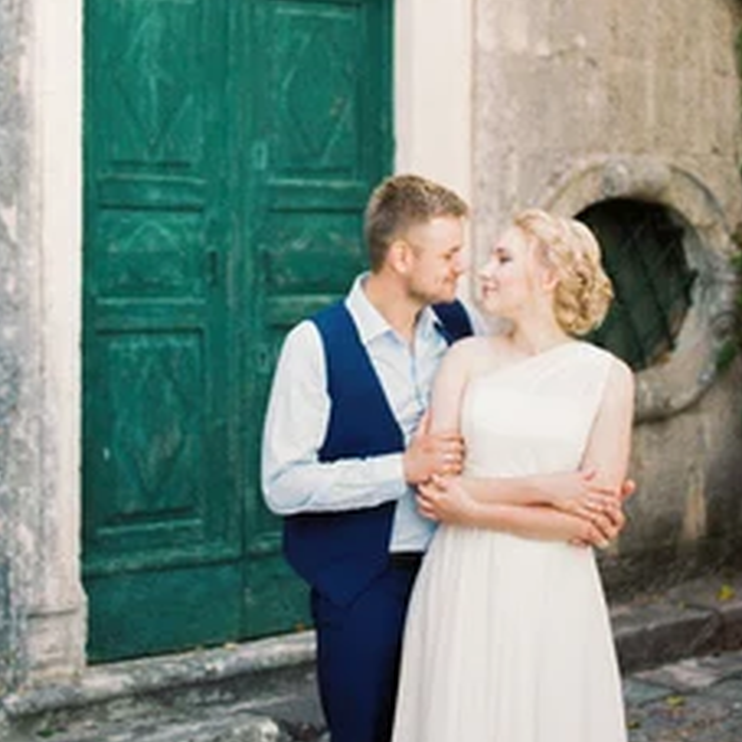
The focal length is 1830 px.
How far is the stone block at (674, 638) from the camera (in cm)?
672.7
